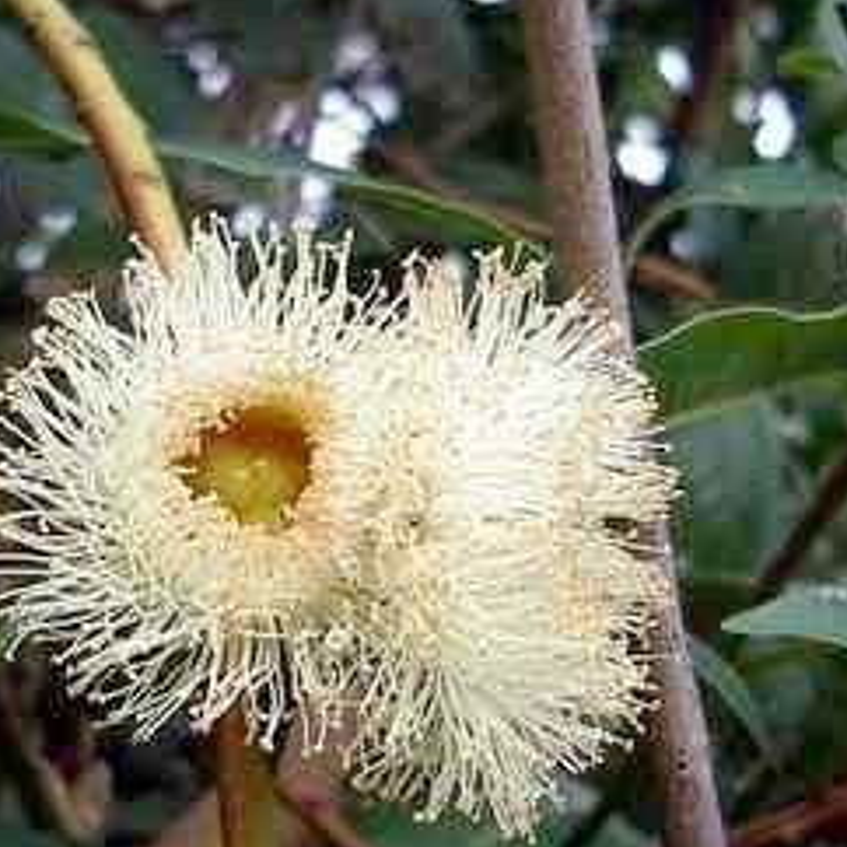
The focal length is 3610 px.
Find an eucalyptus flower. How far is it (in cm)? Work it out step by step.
Location: (337, 516)
Edges: (1, 425), (659, 593)
Size in pixels = √((659 − 1)² + (593 − 425)²) = 679 px
True size ≈ 6.5 cm
Distance from the camera = focal length × true size / size in pixels = 3610 × 6.5 / 679 = 34.6 cm
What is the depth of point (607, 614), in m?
0.334
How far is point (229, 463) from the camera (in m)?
0.354
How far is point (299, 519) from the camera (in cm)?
33.9
